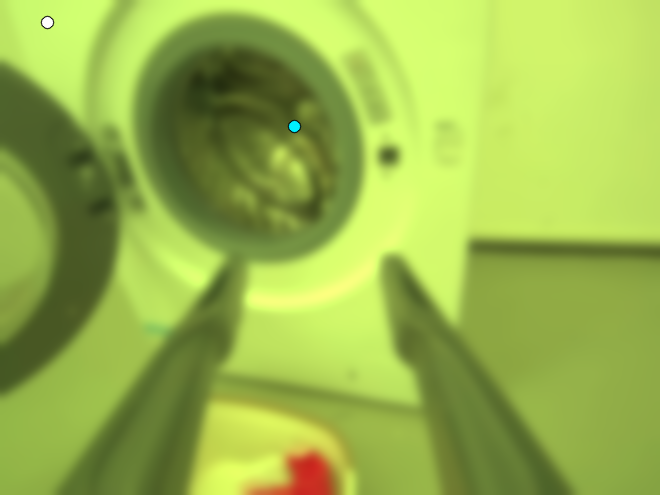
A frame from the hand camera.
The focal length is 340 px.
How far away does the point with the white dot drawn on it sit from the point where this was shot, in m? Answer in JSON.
{"estimate_m": 0.403}
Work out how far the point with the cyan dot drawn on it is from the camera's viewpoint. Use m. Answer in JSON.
{"estimate_m": 0.806}
